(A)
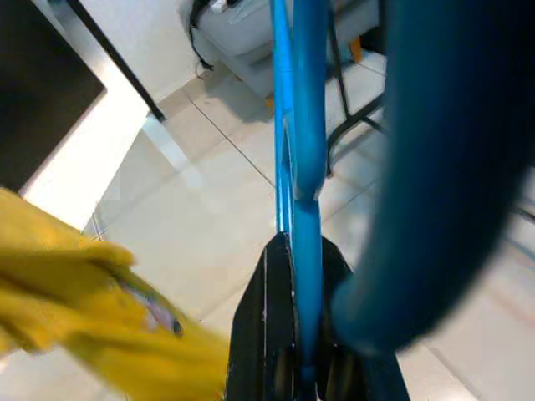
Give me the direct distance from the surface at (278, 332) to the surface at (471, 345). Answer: 70.2 cm
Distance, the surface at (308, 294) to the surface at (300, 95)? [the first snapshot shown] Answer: 3.9 cm
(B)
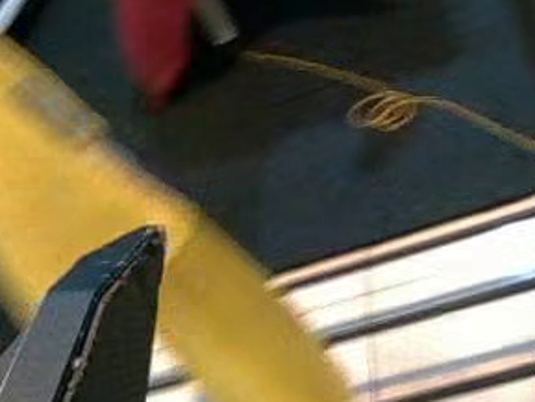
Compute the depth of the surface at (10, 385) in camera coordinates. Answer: 8.1 cm
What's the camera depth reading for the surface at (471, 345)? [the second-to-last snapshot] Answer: 61.0 cm
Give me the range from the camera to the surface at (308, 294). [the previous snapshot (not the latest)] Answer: 7.0 cm
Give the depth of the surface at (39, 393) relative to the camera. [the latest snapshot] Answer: 7.8 cm
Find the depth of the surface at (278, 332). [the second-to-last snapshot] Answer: 6.7 cm
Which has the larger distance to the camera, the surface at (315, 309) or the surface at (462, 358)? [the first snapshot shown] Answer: the surface at (462, 358)
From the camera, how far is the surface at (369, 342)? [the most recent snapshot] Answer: 101.5 cm
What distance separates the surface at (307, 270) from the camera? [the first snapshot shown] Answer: 7.0 cm
